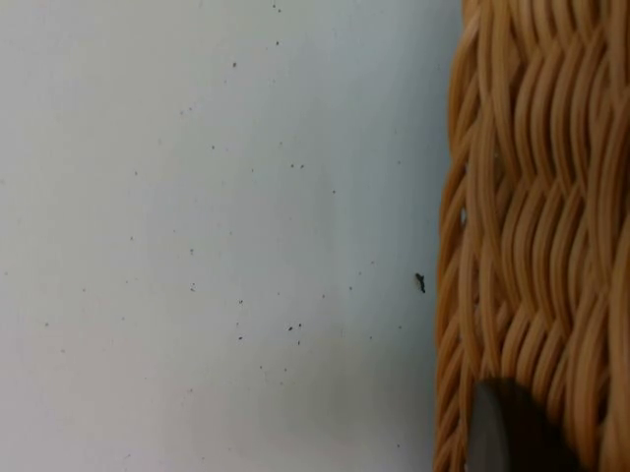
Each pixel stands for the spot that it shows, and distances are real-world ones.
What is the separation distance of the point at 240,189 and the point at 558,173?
0.11m

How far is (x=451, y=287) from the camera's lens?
135mm

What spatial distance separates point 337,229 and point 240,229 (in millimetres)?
38

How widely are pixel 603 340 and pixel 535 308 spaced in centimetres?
1.8

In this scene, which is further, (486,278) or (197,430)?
(197,430)

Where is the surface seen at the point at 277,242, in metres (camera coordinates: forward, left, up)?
(0.200, 0.014, 0.001)

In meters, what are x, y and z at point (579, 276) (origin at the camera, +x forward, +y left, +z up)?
(0.103, -0.044, -0.005)

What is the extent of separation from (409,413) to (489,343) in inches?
5.20

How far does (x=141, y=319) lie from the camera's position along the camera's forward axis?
17.4cm

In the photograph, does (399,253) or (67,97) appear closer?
(67,97)

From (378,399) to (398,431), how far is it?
0.02 m

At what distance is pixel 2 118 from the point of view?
5.85 inches

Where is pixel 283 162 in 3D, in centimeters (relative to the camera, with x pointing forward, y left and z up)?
(19.9, 1.1, 2.8)

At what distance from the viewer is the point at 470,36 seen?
0.12 m

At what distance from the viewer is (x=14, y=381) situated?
0.15 m

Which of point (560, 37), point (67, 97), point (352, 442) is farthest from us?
point (352, 442)

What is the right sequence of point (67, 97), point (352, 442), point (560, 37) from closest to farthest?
1. point (560, 37)
2. point (67, 97)
3. point (352, 442)

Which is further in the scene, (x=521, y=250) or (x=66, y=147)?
(x=66, y=147)

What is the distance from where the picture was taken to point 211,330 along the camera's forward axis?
188 millimetres

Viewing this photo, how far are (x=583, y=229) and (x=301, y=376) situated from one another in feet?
0.42

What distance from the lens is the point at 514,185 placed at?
4.53 inches

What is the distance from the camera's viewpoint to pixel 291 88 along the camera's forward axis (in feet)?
0.65

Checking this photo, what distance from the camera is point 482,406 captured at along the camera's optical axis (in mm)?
110
